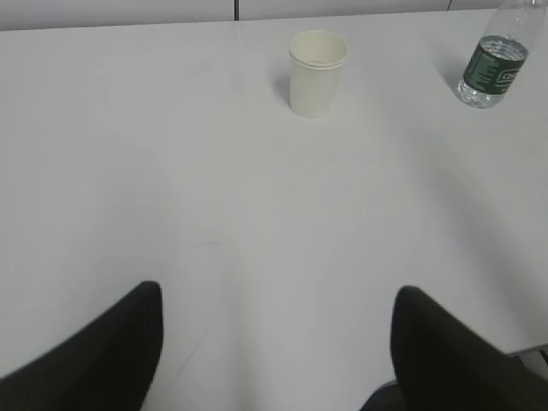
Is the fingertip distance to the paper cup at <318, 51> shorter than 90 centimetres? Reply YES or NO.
YES.
